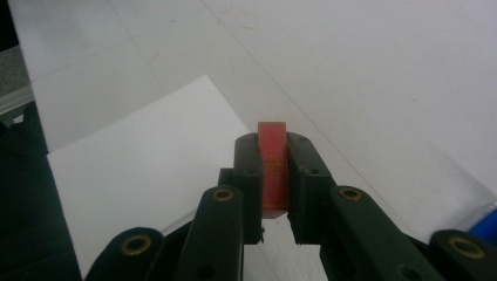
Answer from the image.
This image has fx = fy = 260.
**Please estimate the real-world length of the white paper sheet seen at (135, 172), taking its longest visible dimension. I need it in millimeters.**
148 mm

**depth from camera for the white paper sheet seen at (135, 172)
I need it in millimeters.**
198 mm

